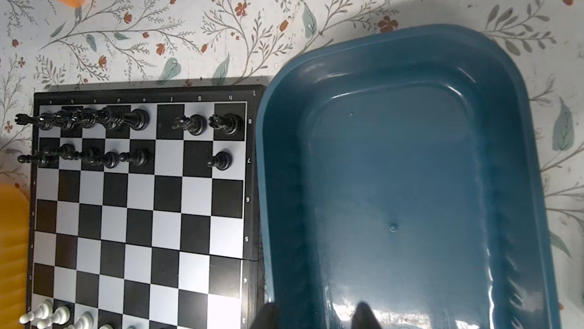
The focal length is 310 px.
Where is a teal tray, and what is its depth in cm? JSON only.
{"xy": [414, 187], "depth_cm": 23.9}
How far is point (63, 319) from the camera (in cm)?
31.2
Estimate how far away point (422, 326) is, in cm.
23.5
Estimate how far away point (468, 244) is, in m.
0.227
